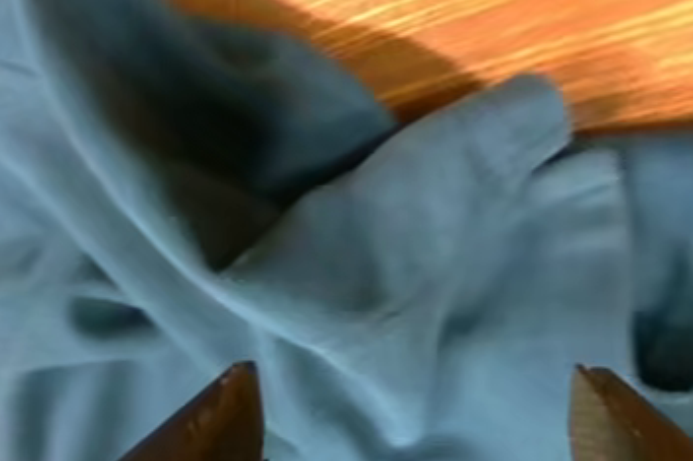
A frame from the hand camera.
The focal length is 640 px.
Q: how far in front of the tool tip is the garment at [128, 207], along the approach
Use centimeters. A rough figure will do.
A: Still 11 centimeters.
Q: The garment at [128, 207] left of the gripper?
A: yes
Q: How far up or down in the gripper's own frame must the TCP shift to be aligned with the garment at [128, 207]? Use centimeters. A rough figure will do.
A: You'd move 3 centimeters down.
